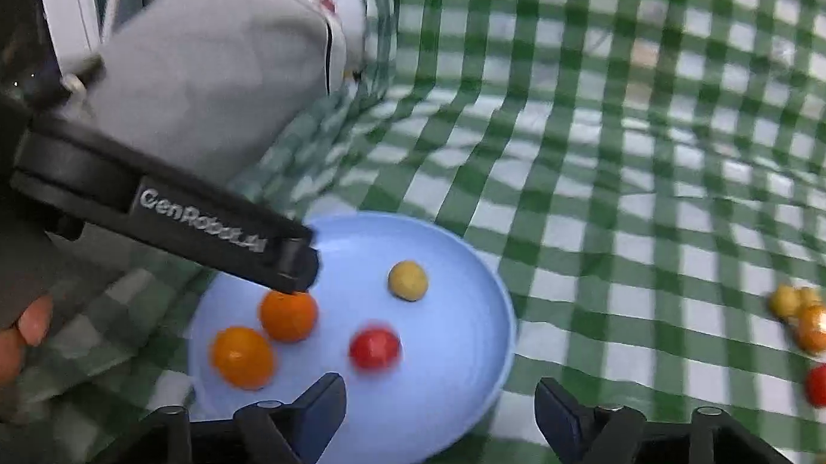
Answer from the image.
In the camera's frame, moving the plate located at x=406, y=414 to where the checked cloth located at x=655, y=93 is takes 0.280 m right, 0.300 m up and 0.237 m forward.
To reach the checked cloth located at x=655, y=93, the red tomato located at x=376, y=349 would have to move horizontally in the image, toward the right.
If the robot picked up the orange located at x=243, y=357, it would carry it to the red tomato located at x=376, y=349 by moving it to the right in the frame.
